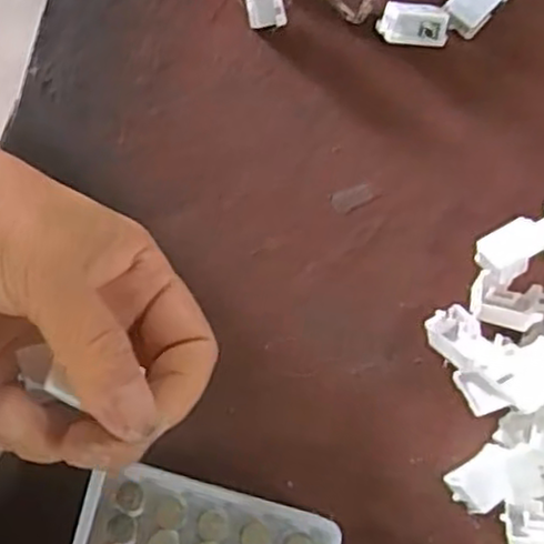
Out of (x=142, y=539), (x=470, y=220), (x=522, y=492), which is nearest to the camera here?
(x=142, y=539)

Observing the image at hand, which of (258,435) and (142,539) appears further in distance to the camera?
(258,435)

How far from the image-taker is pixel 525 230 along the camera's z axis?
0.34m

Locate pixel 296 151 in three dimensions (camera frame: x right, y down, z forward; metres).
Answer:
(0.010, -0.055, 0.350)

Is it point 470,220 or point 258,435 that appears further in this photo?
point 470,220

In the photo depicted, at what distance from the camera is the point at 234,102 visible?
0.35 meters

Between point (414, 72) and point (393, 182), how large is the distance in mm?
57

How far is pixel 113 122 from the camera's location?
0.34 meters

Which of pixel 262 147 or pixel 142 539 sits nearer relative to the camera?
pixel 142 539

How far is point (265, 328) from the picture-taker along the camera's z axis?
33.1 cm

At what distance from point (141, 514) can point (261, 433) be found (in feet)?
0.22

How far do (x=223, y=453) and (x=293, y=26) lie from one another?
0.20 meters

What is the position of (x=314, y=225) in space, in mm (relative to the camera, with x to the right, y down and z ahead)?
(17, -20, 343)

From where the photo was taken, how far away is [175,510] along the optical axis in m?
0.28

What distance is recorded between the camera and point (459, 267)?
0.35 m

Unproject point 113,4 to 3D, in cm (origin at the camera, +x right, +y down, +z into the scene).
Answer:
(-7.4, -12.6, 34.6)

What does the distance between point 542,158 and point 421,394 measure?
4.89 inches

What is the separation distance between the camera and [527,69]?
38.0cm

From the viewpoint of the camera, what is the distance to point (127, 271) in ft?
0.80

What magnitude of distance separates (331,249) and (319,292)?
0.02m

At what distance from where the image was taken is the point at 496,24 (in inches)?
14.84

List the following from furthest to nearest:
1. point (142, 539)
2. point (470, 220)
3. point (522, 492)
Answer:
point (470, 220), point (522, 492), point (142, 539)

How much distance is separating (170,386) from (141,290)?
1.33 inches
